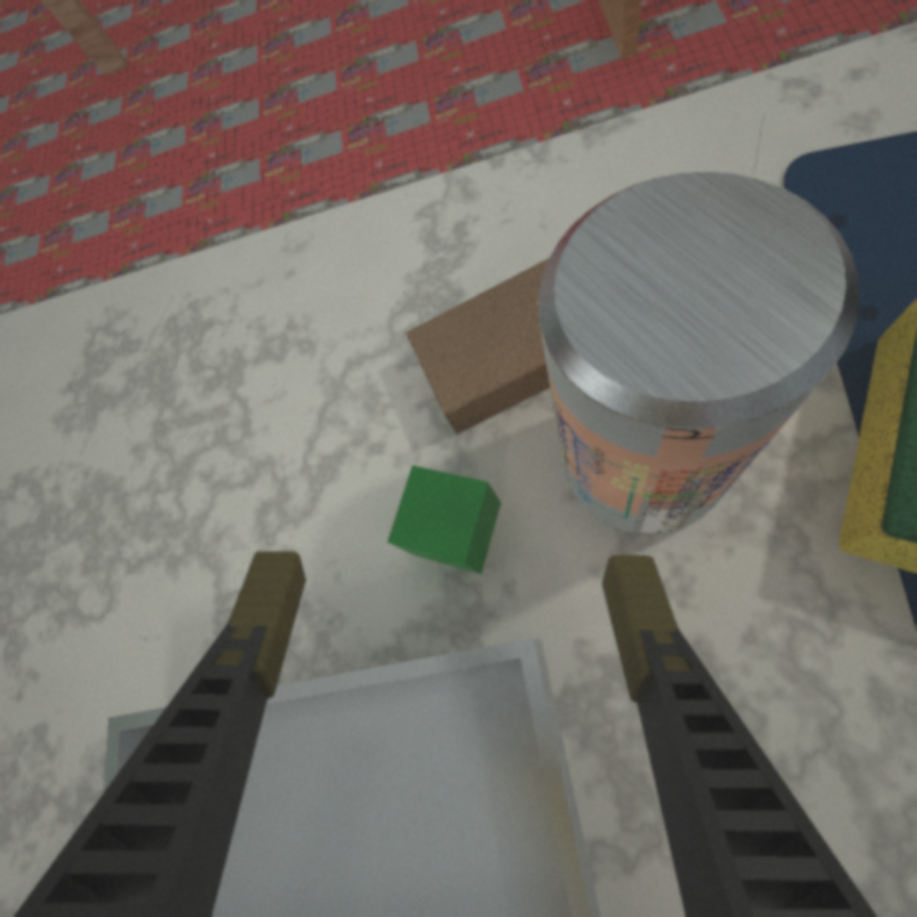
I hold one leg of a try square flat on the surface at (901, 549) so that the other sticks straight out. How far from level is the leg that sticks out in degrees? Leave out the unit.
0
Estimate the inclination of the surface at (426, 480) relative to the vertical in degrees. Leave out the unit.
90
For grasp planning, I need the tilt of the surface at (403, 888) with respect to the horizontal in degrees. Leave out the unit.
0
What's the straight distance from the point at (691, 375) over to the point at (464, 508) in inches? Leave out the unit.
4
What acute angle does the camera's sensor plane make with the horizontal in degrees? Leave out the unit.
23
